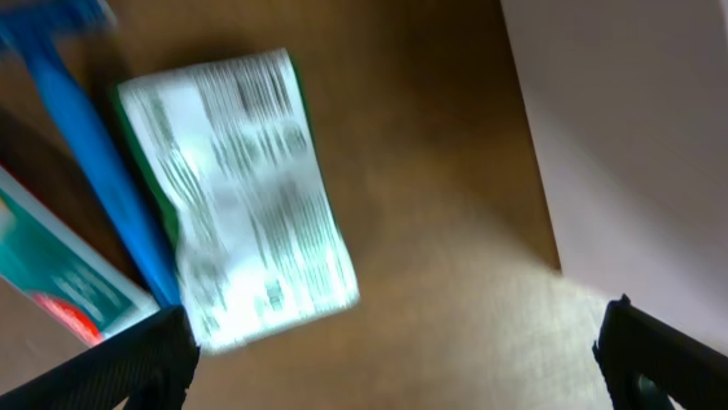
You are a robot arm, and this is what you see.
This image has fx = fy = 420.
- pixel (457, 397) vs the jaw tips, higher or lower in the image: Lower.
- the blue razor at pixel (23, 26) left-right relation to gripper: Left.
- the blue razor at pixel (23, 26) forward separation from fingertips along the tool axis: 6.6cm.
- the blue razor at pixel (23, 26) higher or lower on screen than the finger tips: Higher.
